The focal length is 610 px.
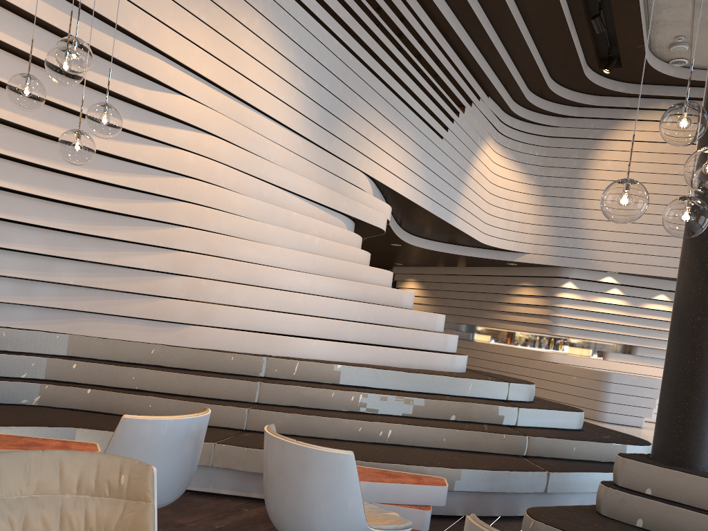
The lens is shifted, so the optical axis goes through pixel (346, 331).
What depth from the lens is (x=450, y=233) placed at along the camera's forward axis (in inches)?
402

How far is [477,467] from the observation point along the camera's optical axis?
14.1 feet

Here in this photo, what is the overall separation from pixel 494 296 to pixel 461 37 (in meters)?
5.88

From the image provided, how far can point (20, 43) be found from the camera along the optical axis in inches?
132

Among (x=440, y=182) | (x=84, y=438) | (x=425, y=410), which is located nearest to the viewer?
(x=84, y=438)

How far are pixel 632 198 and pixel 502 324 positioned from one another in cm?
1089

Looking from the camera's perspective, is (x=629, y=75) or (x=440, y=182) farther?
(x=629, y=75)

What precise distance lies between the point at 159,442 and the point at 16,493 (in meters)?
0.85

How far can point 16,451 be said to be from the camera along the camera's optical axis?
1880mm

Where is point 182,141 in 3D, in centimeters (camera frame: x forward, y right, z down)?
(440, -118, -137)

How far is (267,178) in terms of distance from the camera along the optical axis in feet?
17.0

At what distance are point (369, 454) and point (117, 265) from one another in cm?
240

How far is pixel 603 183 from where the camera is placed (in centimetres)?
1097

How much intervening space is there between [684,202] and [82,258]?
12.1 ft

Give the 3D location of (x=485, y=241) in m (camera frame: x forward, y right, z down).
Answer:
(10.89, 2.48, -1.60)

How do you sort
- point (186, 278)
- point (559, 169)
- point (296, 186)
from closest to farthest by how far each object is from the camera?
point (186, 278), point (296, 186), point (559, 169)

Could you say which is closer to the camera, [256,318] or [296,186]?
[256,318]

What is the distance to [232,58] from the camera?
4645 mm

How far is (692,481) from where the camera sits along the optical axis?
3.27 m

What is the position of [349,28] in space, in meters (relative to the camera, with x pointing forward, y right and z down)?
(6.08, 0.03, -3.03)

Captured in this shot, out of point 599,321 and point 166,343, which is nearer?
point 166,343

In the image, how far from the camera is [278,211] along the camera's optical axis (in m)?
5.26

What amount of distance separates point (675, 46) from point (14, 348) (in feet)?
33.2
